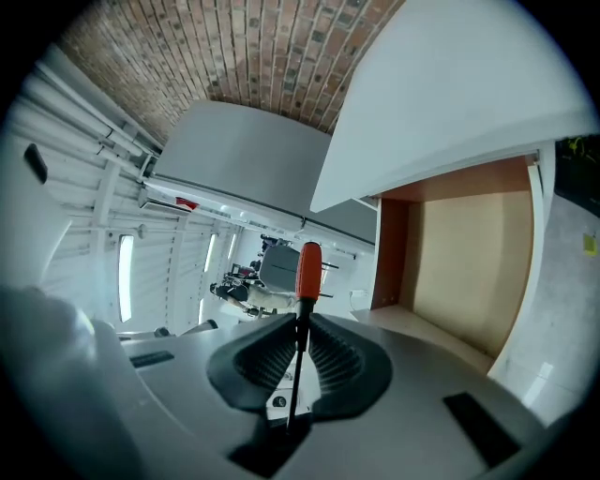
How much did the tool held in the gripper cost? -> The photo can't show what the tool cost, so I can't tell.
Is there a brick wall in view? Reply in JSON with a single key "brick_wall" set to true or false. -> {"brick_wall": true}
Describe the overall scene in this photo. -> A wide, fisheye view from a gripper shows a handheld tool gripped between dark ribbed fingers in an indoor room. An open, empty-looking drawer is on the right, with pale furniture surfaces and a brick wall nearby. The room beyond has white walls or ceiling and bright strip lights.
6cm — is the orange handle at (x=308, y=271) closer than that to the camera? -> No.
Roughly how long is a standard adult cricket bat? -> Just under one metre
